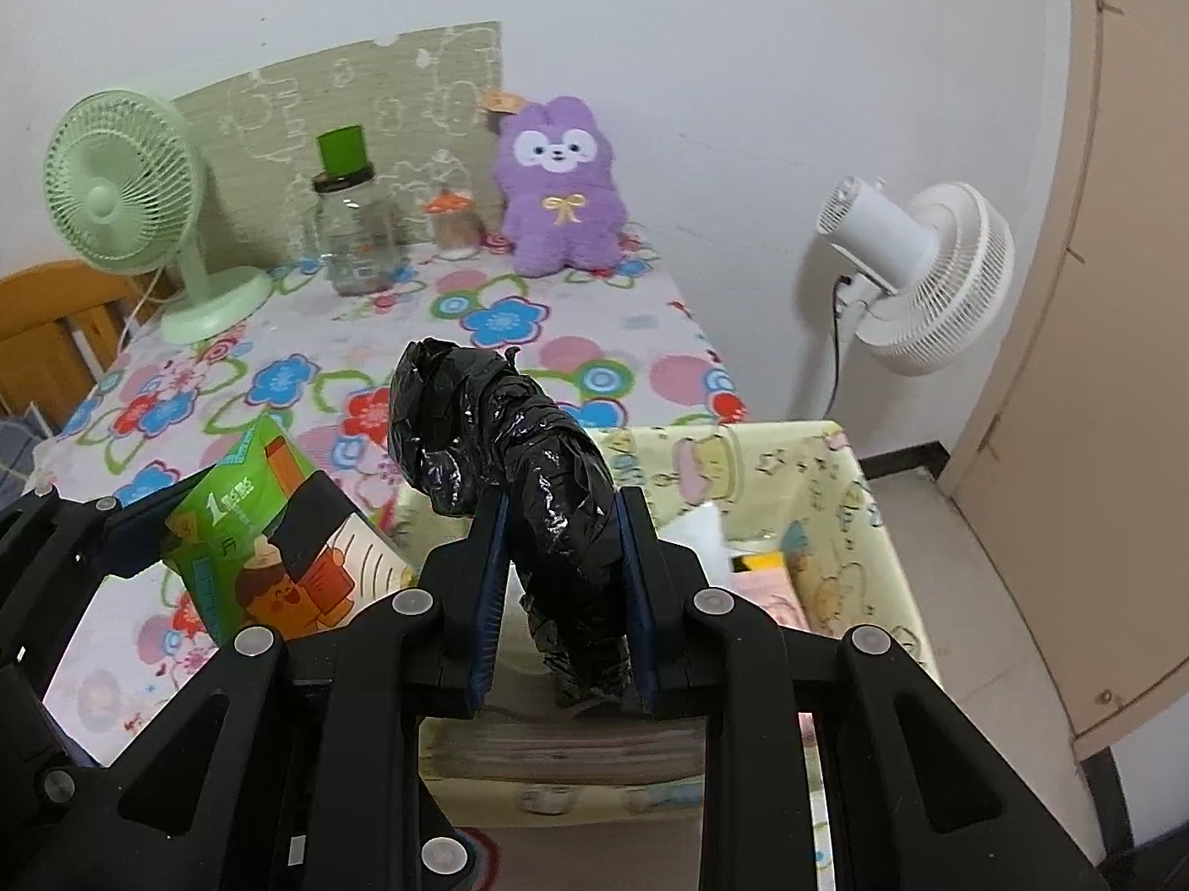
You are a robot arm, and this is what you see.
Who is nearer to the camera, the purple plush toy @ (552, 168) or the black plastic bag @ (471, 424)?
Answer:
black plastic bag
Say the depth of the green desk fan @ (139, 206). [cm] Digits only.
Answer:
38.0
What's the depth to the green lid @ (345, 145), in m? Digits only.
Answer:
0.475
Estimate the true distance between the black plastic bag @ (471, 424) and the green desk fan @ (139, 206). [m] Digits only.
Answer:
0.513
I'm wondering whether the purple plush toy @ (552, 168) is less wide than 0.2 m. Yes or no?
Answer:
Yes
